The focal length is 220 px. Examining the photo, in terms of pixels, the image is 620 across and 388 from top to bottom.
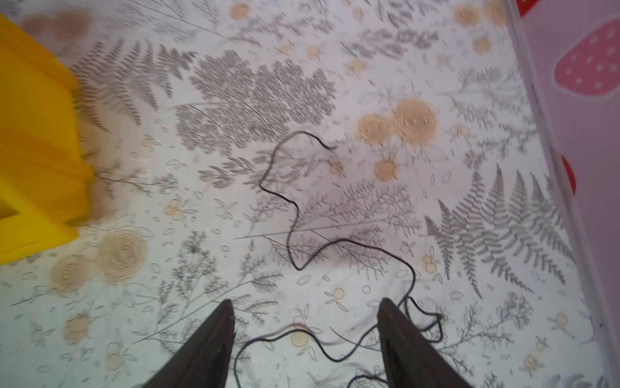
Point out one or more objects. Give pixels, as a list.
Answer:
- loose black wire (297, 212)

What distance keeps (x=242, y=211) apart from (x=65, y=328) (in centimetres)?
15.5

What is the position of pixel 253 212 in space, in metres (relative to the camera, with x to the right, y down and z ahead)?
(-0.046, 0.019, 0.187)

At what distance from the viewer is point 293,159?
19.8cm

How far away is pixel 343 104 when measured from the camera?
0.693 feet

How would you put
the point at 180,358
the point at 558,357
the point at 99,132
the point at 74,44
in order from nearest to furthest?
the point at 180,358
the point at 558,357
the point at 99,132
the point at 74,44

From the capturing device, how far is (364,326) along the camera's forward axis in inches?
6.62

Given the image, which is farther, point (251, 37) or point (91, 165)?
point (251, 37)

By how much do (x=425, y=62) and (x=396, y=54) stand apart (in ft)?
0.100

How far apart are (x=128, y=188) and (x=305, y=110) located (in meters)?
0.172

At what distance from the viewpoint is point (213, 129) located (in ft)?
0.669

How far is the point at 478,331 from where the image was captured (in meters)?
0.168

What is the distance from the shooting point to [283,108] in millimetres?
209

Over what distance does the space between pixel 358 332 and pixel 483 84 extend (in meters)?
0.251

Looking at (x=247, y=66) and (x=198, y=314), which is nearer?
(x=198, y=314)

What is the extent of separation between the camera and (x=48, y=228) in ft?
0.470

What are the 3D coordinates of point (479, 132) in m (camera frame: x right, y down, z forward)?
(0.165, -0.051, 0.207)

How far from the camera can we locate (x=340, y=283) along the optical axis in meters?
0.175
